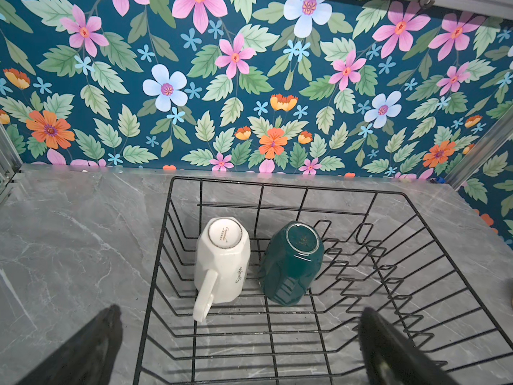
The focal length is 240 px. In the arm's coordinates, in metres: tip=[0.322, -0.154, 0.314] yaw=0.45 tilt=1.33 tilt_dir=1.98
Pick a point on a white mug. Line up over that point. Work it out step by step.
White mug: at (222, 261)
Where the gripper would land: below the image
Gap right in the image ≈ 0.007 m
Gap up in the image ≈ 0.132 m
Image right, in the arm's axes = (cos(yaw), sin(yaw)) = (cos(0.45), sin(0.45)) = (0.900, 0.435)
Image up, in the arm's axes = (-sin(yaw), cos(yaw)) = (-0.435, 0.900)
Move = gap right × image right + gap up × image up = 0.007 × (0.900, 0.435) + 0.132 × (-0.435, 0.900) = (-0.051, 0.122) m
Target = tip + move = (0.322, -0.154) + (-0.051, 0.122) = (0.271, -0.032) m
Length of the move = √((-0.051)² + 0.122²) = 0.132 m
Already lined up (within 0.02 m)? 0.132 ≥ 0.02, so no
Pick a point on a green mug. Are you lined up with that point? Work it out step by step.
Green mug: at (292, 261)
Where the gripper would land: below the image
Gap right in the image ≈ 0.098 m
Gap up in the image ≈ 0.138 m
Image right, in the arm's axes = (cos(yaw), sin(yaw)) = (cos(0.45), sin(0.45)) = (0.900, 0.435)
Image up, in the arm's axes = (-sin(yaw), cos(yaw)) = (-0.435, 0.900)
Move = gap right × image right + gap up × image up = 0.098 × (0.900, 0.435) + 0.138 × (-0.435, 0.900) = (0.028, 0.167) m
Target = tip + move = (0.322, -0.154) + (0.028, 0.167) = (0.350, 0.013) m
Length of the move = √(0.028² + 0.167²) = 0.169 m
Lined up (within 0.02 m)? 0.169 ≥ 0.02, so no
